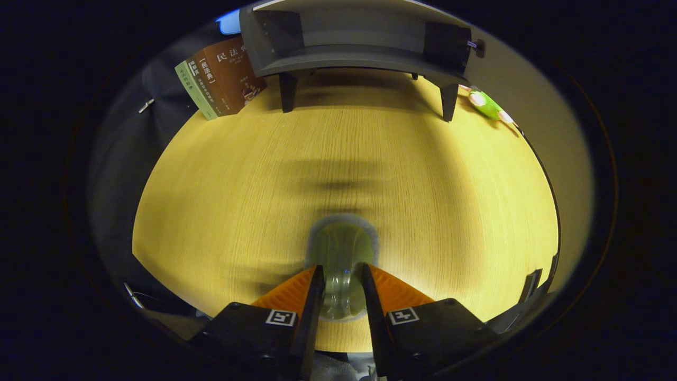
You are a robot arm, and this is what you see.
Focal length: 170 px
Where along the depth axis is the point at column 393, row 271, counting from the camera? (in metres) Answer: 0.155
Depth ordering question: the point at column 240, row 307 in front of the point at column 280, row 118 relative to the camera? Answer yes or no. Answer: Yes.
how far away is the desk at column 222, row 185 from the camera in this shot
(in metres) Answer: 0.207
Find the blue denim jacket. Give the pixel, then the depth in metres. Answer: Not in this picture.
